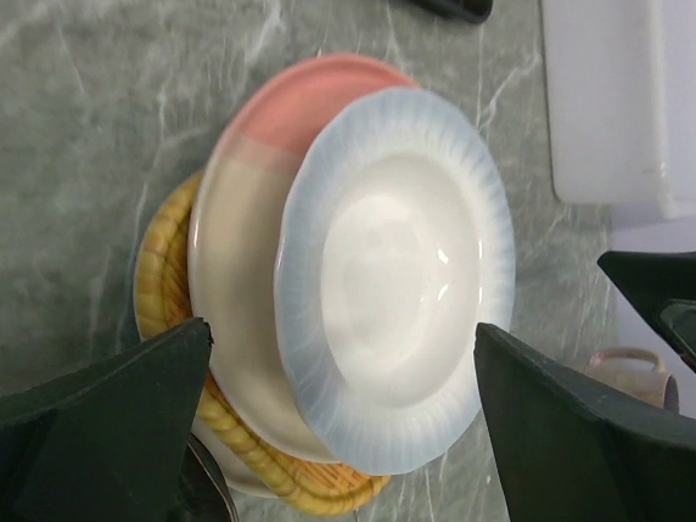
(1) depth of the cream plate at pixel 234,284
Measure in m. Just the number.
Solution: 0.199
(2) Which one is closer up, the mug at pixel 630,372 or the pink plate at pixel 325,99?
Solution: pink plate
(3) Is the point at 271,233 nearer than 0.29 metres to the camera or not? True or false?
Solution: True
(4) What's the range from the camera to the yellow woven plate at pixel 161,271 (m)? Just the number.
Solution: 0.186
